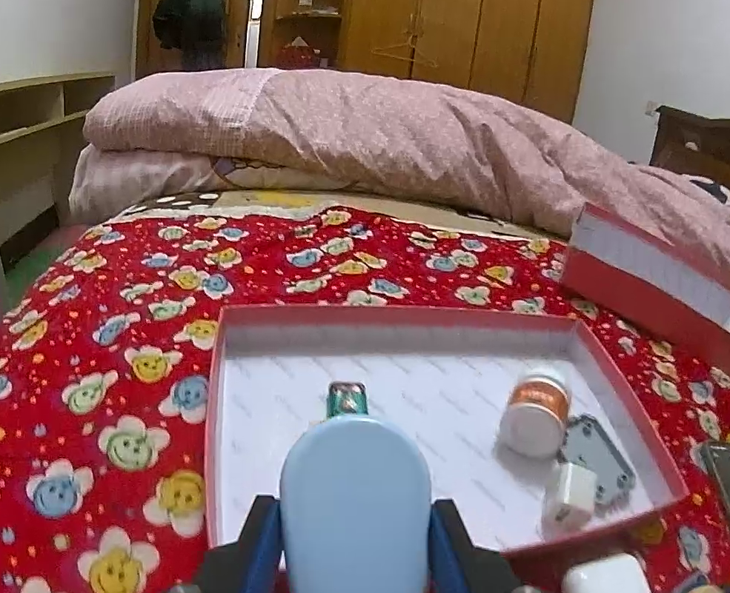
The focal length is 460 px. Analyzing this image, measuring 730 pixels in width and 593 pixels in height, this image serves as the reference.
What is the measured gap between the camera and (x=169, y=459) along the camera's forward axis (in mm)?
219

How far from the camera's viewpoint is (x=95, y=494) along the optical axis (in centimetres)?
19.0

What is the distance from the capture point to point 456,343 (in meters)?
0.333

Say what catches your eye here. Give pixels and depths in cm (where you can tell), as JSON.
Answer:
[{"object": "red flower-print bedspread", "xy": [103, 421], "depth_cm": 22.4}, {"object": "pink quilt", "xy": [405, 132], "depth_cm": 76.6}, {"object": "grey plate", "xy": [598, 462]}]

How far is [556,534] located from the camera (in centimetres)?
21.4

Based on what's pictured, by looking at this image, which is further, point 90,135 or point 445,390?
point 90,135

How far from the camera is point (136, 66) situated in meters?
2.776

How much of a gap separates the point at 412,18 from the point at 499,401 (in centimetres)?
285.0

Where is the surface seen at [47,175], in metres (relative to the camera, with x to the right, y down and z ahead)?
(-1.398, -0.635, 1.647)

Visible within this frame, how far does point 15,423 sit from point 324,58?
317.2 cm

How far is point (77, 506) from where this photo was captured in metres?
0.182

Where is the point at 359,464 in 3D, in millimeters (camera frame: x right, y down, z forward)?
(-1, 43, 111)

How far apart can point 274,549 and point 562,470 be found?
19.0 cm

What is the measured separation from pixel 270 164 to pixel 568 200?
0.519 m

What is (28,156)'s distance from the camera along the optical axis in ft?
4.622

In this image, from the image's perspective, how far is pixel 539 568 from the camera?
0.643 feet

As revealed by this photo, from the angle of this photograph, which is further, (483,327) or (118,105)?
(118,105)

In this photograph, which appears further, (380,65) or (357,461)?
(380,65)
